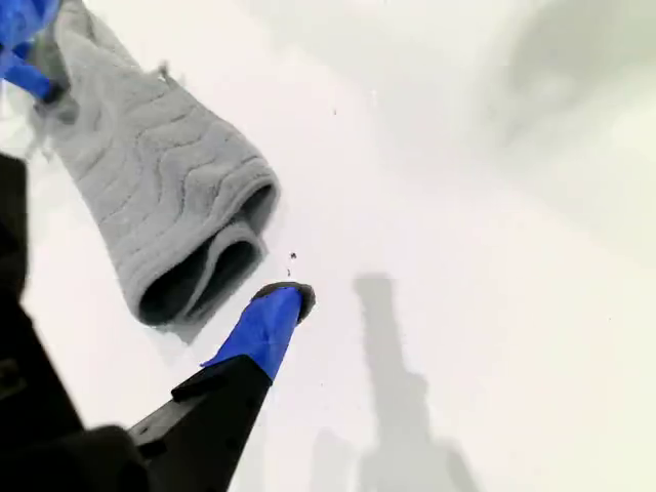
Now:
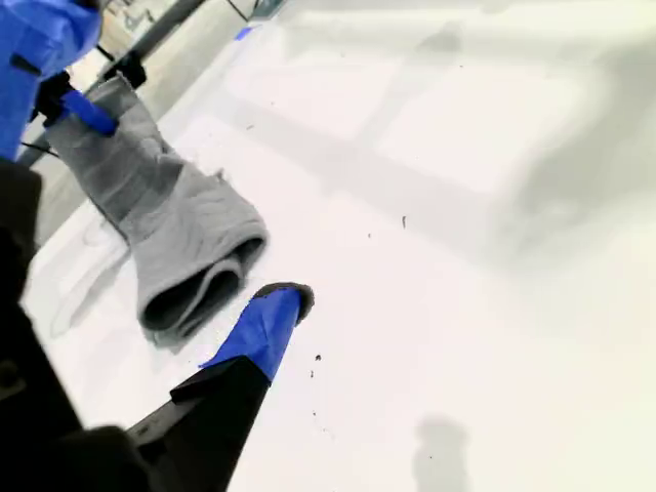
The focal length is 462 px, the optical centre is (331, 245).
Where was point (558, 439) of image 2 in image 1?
[537, 340]
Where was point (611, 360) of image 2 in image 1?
[596, 266]
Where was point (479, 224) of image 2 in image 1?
[467, 110]
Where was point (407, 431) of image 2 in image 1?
[392, 329]
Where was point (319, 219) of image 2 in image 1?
[285, 97]
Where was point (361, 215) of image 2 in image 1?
[333, 93]
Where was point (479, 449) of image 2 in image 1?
[461, 348]
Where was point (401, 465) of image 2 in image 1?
[387, 361]
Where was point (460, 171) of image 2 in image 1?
[447, 40]
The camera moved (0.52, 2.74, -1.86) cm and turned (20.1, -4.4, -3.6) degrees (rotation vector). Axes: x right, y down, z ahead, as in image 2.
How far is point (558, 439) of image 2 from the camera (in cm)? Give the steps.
In image 1: (537, 340)
Lens distortion: small
Corrected for the turn = (537, 340) rotated by (-20.1, 4.4, 3.6) degrees = (606, 557)
Disparity in y = 557 - 439 = 118 px
Pixels from centre = 557 - 245 = 312 px
Depth = (focal length * move down - pixels from centre * move ahead) / disparity = (462 * 2.74 - 312 * (-1.86)) / 118 = (1265.88 - (-580.32)) / 118 = 1846.2 / 118 = 15.6 cm
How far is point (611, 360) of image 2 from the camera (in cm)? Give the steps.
In image 1: (596, 266)
Lens distortion: small
Corrected for the turn = (596, 266) rotated by (-20.1, 4.4, 3.6) degrees = (666, 465)
Disparity in y = 465 - 360 = 105 px
Pixels from centre = 465 - 245 = 220 px
Depth = (focal length * move down - pixels from centre * move ahead) / disparity = (462 * 2.74 - 220 * (-1.86)) / 105 = (1265.88 - (-409.2)) / 105 = 1675.08 / 105 = 16.0 cm
